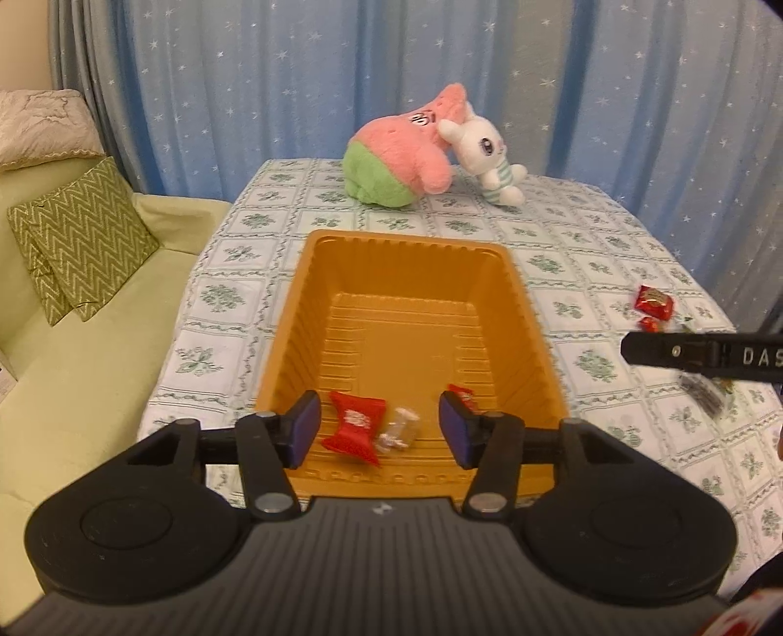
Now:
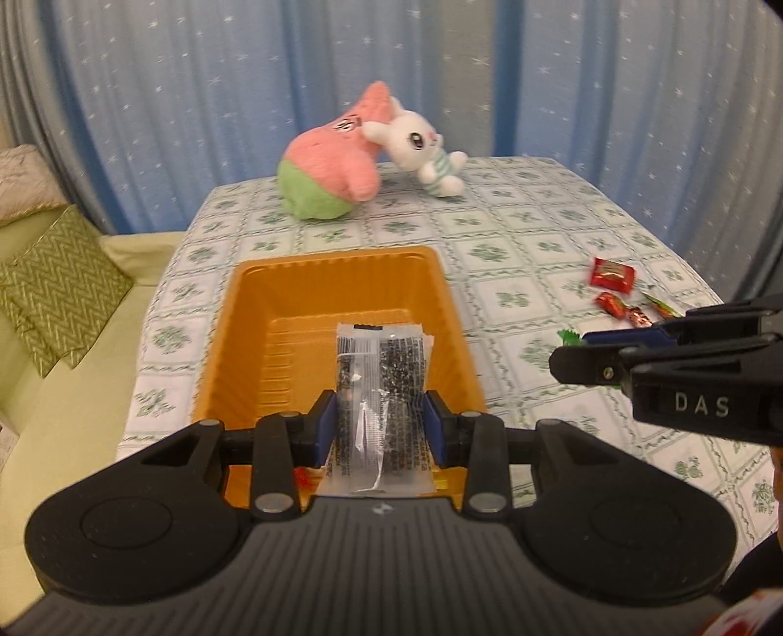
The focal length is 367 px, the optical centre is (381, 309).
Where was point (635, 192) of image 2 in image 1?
[669, 232]
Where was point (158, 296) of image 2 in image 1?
[208, 254]
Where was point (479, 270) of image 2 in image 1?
[538, 278]
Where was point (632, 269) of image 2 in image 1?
[671, 300]
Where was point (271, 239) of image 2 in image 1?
[332, 217]
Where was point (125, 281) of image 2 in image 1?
[152, 242]
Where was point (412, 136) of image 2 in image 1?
[483, 141]
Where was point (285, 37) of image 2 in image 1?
[358, 25]
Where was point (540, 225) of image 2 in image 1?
[590, 246]
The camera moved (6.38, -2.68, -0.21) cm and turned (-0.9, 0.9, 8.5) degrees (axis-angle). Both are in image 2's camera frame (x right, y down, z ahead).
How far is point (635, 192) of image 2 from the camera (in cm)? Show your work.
In image 1: (669, 232)
Lens distortion: too large to triangulate
Depth ≈ 81.5 cm
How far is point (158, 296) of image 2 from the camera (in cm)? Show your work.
In image 1: (208, 254)
Lens distortion: too large to triangulate
Depth ≈ 43.6 cm
